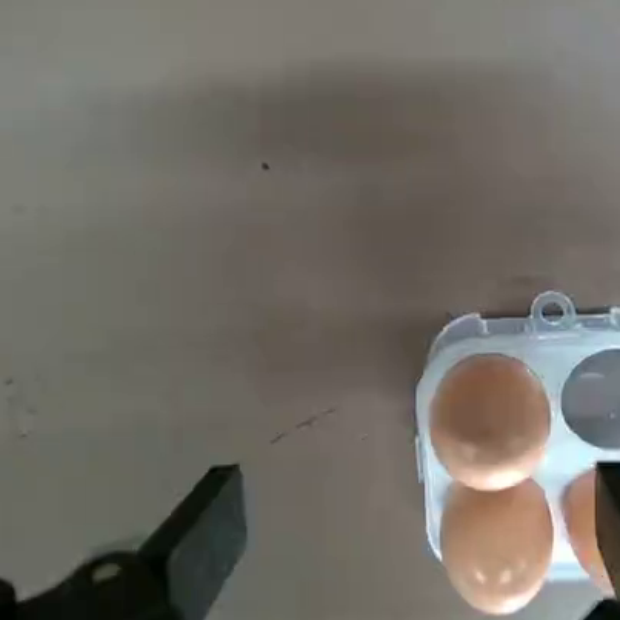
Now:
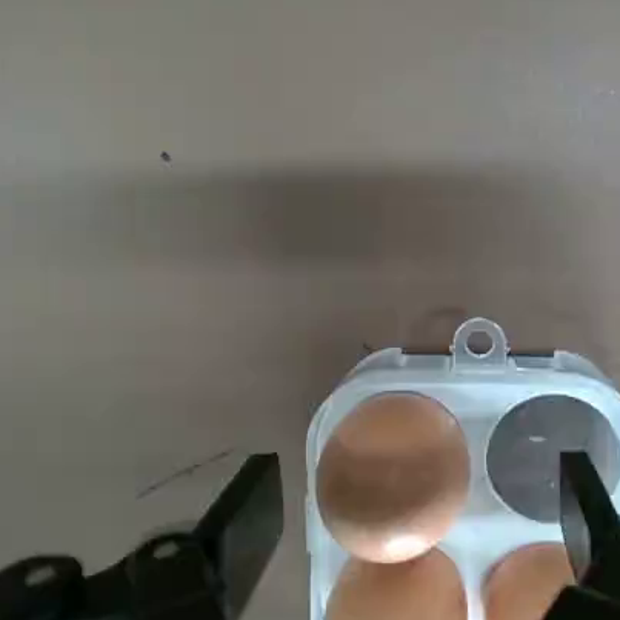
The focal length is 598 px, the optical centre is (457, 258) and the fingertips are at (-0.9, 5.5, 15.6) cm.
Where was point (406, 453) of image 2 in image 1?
[497, 404]
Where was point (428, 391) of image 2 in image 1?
[510, 352]
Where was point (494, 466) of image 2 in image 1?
[566, 406]
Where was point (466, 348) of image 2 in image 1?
[542, 317]
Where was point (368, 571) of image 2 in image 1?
[475, 497]
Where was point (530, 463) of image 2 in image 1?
[595, 400]
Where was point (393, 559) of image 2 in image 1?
[494, 488]
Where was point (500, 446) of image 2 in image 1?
[571, 391]
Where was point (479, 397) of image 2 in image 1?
[553, 355]
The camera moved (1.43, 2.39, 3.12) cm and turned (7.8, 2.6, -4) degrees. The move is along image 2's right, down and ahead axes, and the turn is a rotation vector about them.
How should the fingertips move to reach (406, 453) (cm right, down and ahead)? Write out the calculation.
Match in image 1: (497, 404)
Lens distortion: small
Without the rotation = (497, 404) rotated by (-7.8, -2.6, 4) degrees = (457, 495)
Parallax in x = 457 - 406 = 51 px
Pixels from centre = 457 - 457 = 0 px
Depth = (focal length * move right - pixels from centre * move ahead) / parallax = (598 * 1.43 - 0 * 3.12) / 51 = (855.14 - 0) / 51 = 855.14 / 51 = 16.8 cm
Right of the camera = (x - centre x) * depth / focal length = (406 - 457) * 16.8 / 598 = -1.4 cm
Down from the camera = (y - centre y) * depth / focal length = (453 - 258) * 16.8 / 598 = 5.5 cm
Offset = (right, down, depth) - fingertips = (-1.4, 5.5, 16.8) - (-0.9, 5.5, 15.6) = (-0.5, 0.0, 1.2) cm
Between the fingers? maybe
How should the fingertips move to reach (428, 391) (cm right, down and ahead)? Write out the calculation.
Match in image 1: (510, 352)
Lens distortion: small
Without the rotation = (510, 352) rotated by (-7.8, -2.6, 4) degrees = (474, 440)
Parallax in y = 440 - 391 = 49 px
Pixels from centre = 440 - 258 = 182 px
Depth = (focal length * move down - pixels from centre * move ahead) / parallax = (598 * 2.39 - 182 * 3.12) / 49 = (1429.22 - 567.84) / 49 = 861.38 / 49 = 17.6 cm
Right of the camera = (x - centre x) * depth / focal length = (428 - 457) * 17.6 / 598 = -0.9 cm
Down from the camera = (y - centre y) * depth / focal length = (391 - 258) * 17.6 / 598 = 3.9 cm
Offset = (right, down, depth) - fingertips = (-0.9, 3.9, 17.6) - (-0.9, 5.5, 15.6) = (0.0, -1.6, 2.0) cm
Between the fingers? no
